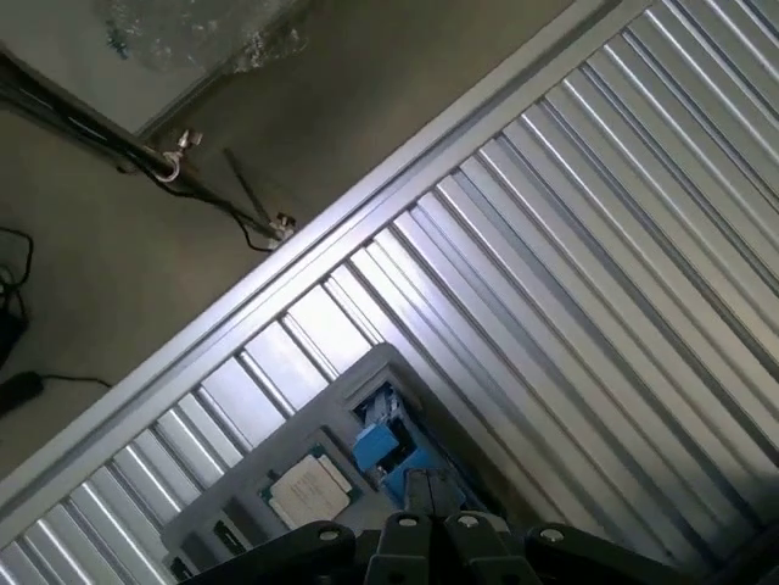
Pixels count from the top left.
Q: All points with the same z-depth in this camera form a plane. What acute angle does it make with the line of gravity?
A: approx. 86 deg
